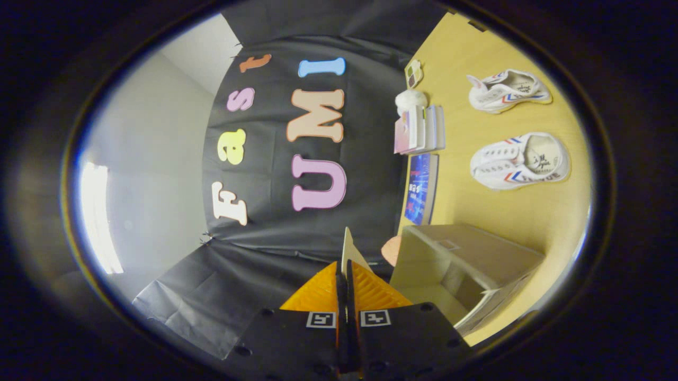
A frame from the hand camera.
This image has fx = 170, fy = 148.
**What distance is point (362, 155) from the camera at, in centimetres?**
89.7

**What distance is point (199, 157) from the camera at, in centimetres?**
95.4

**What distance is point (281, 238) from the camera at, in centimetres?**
100.6

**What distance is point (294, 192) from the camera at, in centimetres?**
95.2

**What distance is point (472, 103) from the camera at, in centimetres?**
28.2

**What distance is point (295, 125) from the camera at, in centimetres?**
87.3

